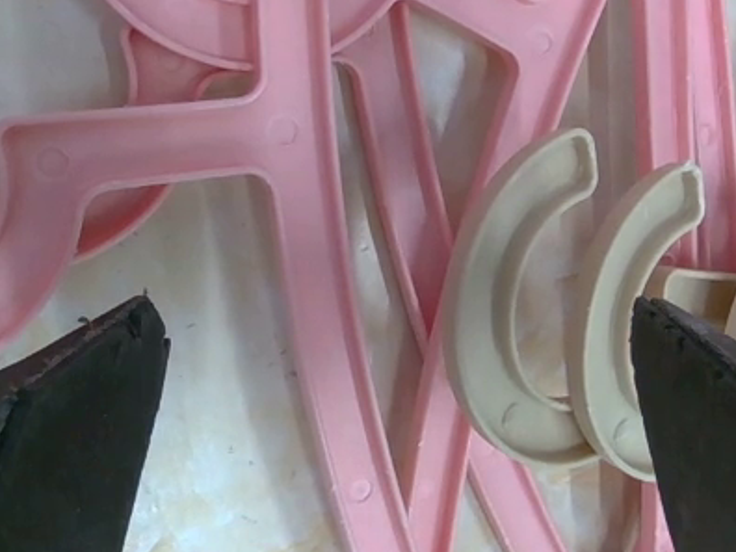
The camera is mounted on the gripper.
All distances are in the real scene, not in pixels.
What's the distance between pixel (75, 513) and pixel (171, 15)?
10.2 centimeters

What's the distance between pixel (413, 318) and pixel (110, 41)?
9.8 centimeters

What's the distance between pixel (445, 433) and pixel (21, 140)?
12.0 centimeters

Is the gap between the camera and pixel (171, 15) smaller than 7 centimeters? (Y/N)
N

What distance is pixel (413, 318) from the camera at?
20.8 centimeters

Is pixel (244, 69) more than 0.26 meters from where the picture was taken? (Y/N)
N

